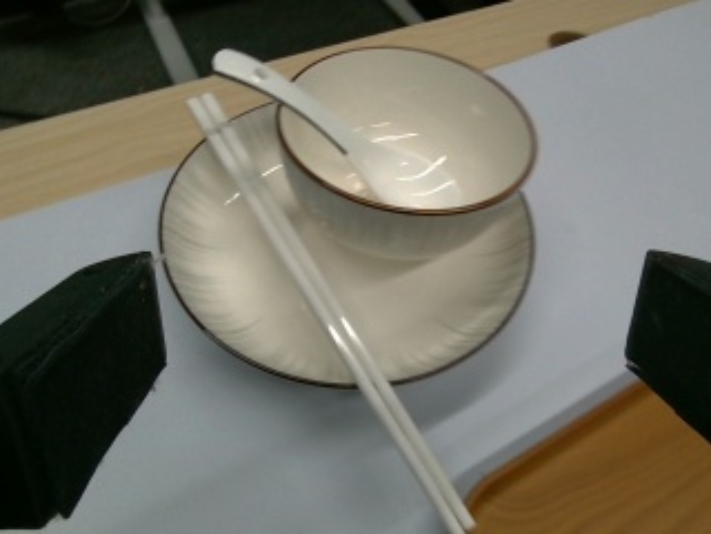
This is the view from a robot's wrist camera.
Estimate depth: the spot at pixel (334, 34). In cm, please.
About 133.9 centimeters.
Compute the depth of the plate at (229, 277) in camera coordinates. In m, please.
About 0.238 meters.
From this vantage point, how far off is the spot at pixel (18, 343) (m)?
About 0.061 meters.
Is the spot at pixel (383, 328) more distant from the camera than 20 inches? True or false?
False.
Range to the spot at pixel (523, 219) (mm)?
About 237 millimeters.
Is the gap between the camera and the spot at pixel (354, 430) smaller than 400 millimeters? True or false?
True.
